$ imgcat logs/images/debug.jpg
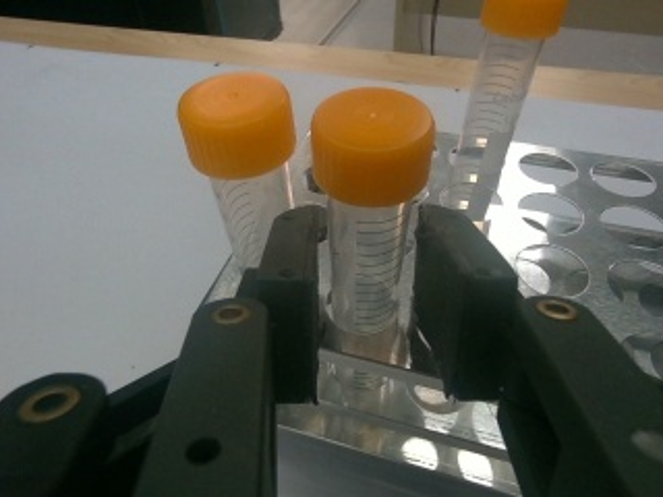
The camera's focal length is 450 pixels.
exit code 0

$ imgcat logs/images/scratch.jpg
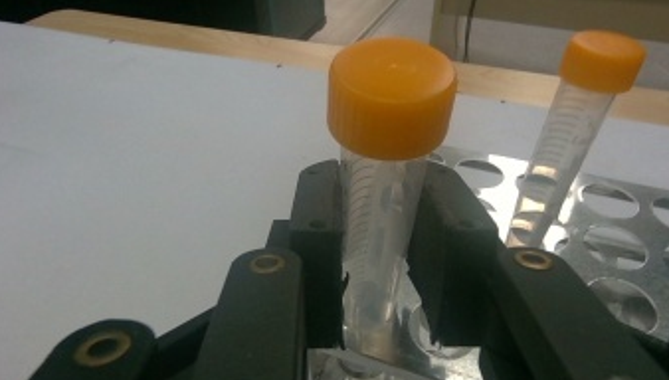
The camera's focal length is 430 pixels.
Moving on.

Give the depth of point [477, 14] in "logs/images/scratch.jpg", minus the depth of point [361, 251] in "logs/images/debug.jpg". 1.308 m
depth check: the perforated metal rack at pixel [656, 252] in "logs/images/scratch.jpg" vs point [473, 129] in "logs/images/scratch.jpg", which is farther point [473, 129] in "logs/images/scratch.jpg"
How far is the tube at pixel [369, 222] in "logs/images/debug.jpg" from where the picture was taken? ~0.070 m
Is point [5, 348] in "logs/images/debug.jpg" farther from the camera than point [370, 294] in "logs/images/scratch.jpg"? yes
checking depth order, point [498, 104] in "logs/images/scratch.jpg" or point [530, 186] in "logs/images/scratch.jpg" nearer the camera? point [530, 186] in "logs/images/scratch.jpg"
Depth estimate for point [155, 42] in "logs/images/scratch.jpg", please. ~0.502 m
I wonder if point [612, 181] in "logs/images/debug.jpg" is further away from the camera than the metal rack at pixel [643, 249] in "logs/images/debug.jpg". yes
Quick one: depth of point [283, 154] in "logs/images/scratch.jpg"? ~0.302 m
